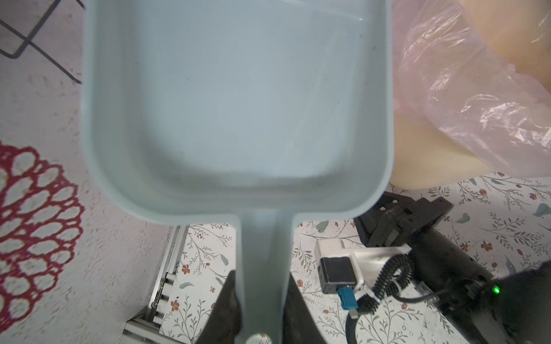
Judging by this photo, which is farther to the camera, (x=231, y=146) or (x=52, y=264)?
(x=52, y=264)

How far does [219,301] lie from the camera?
7.3 cm

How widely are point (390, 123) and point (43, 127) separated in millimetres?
332

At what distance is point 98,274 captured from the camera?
12.53 inches

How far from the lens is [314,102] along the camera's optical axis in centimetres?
9.6

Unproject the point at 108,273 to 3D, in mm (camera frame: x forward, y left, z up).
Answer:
(336, 261, -167)

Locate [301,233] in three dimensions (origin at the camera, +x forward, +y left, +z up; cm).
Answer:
(39.4, -8.6, -11.9)

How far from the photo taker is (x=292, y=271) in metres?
0.375

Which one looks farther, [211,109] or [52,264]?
[52,264]

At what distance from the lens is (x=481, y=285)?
16.2 centimetres

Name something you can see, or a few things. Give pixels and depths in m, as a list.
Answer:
- dustpan [238,104]: 0.090 m

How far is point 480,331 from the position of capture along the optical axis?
0.163m

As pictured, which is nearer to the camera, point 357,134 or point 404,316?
point 357,134

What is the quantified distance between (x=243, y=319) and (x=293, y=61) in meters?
0.107

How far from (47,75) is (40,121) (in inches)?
1.91

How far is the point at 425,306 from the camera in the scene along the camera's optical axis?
13.03 inches

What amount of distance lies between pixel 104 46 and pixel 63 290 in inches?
14.18

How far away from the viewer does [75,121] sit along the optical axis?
25.0 centimetres
